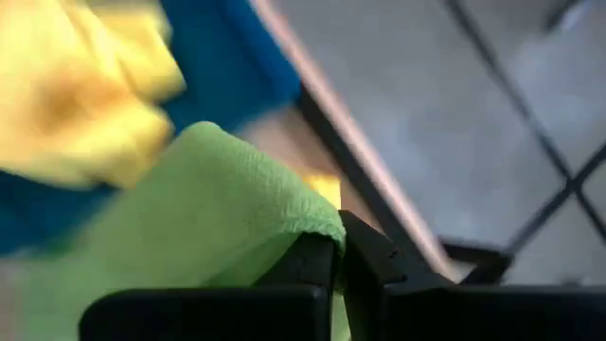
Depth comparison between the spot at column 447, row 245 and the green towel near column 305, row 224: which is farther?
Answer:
spot at column 447, row 245
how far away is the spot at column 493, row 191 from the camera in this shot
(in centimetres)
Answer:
152.9
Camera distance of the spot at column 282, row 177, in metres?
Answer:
0.104
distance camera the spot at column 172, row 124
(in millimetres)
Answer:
277
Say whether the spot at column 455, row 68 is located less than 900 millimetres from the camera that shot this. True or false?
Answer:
False
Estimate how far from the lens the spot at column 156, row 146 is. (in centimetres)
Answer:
26.7
